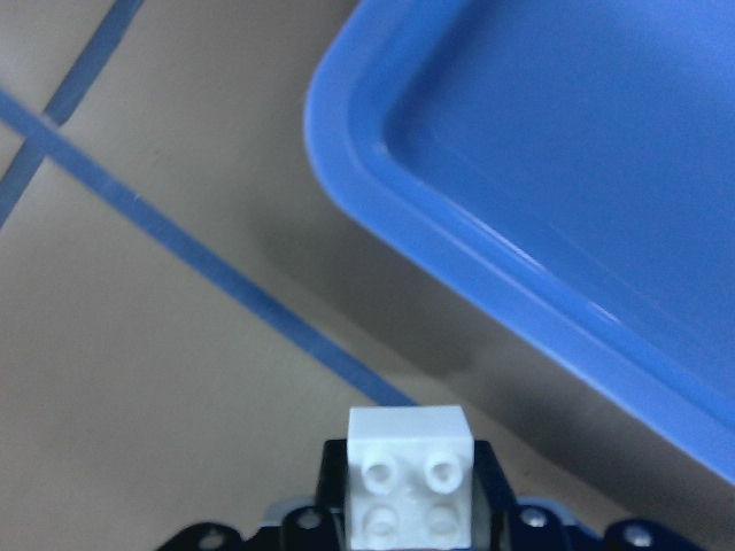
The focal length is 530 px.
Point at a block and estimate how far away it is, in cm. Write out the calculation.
Location: (409, 454)
Endpoints: (349, 478), (471, 478)
Span in pixels = 471 − 349 = 122 px
Actual span ≈ 3.2 cm
Depth = focal length × actual span / span in pixels = 530 × 3.2 / 122 = 13.9 cm
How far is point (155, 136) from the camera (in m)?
0.22
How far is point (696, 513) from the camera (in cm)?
22.6
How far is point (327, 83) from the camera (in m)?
0.18
